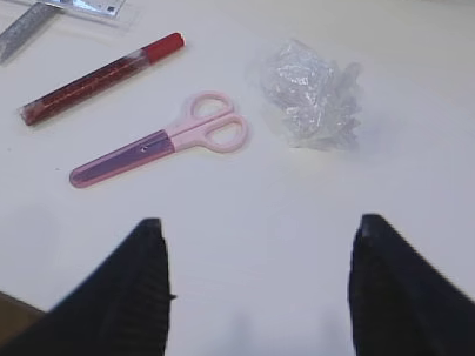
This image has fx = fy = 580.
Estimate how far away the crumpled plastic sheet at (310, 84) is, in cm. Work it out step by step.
True span ≈ 7.0 cm
Edge pixels: (310, 49), (310, 147)
Span in pixels = 147 - 49 = 98 px
Distance = focal length * true span / span in pixels = 580 * 7.0 / 98 = 41.4 cm
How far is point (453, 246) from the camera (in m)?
0.368
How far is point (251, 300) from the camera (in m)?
0.339
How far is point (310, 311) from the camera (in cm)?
33.7
